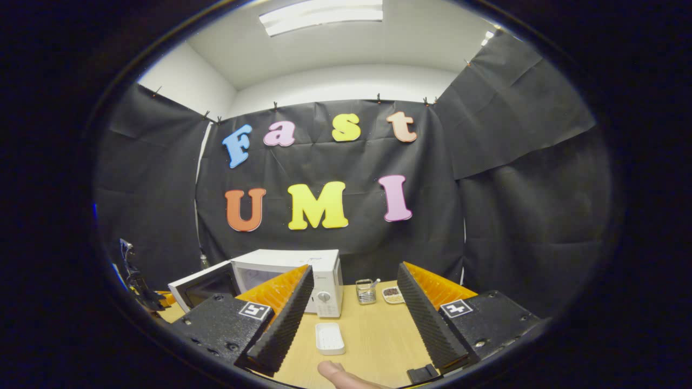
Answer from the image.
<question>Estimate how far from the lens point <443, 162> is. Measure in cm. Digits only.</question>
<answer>103.1</answer>
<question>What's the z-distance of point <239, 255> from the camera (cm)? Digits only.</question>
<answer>88.2</answer>
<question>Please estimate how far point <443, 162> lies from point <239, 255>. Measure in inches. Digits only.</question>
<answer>59.5</answer>
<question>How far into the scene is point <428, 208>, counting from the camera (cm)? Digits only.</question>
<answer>100.5</answer>
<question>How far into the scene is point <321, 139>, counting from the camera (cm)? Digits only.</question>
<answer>111.4</answer>
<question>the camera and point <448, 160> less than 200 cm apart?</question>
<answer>yes</answer>
